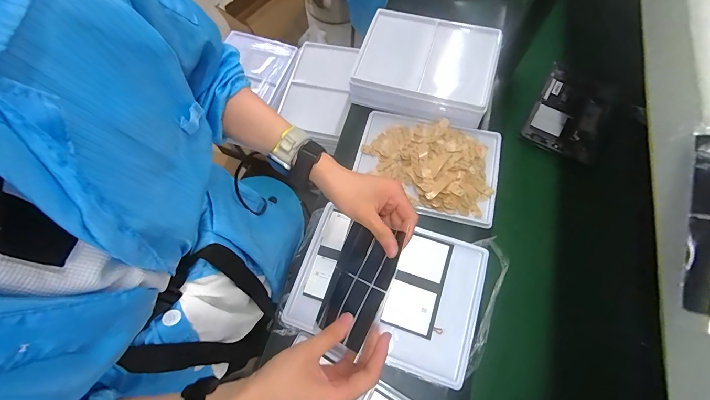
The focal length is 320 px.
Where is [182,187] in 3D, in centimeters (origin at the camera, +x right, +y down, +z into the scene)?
(-15.9, -1.1, 29.6)

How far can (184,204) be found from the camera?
0.299m

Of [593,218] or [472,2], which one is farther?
[472,2]

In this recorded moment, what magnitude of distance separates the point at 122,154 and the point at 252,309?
34.3cm

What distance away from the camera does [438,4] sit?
1038 mm

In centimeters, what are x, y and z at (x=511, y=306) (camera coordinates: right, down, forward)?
(34.3, 23.3, 70.5)

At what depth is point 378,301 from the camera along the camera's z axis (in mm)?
362

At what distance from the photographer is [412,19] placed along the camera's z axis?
0.827 meters

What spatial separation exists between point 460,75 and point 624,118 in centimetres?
37.6

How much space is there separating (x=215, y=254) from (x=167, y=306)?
0.075 metres

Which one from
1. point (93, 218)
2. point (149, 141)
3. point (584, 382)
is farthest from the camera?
point (584, 382)

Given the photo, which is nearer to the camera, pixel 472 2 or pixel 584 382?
pixel 584 382

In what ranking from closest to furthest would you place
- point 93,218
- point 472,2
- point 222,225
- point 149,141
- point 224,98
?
point 93,218, point 149,141, point 224,98, point 222,225, point 472,2

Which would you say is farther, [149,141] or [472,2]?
[472,2]

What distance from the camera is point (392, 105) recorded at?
798mm

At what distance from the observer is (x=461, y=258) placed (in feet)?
1.952

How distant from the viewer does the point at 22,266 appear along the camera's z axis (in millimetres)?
189

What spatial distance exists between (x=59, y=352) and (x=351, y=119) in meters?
0.735

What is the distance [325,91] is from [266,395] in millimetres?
839

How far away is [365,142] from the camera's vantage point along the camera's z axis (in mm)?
785

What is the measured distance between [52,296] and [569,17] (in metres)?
1.632

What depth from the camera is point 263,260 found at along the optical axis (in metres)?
0.508

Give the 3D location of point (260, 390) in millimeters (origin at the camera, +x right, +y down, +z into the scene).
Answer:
(-90, 182, 306)
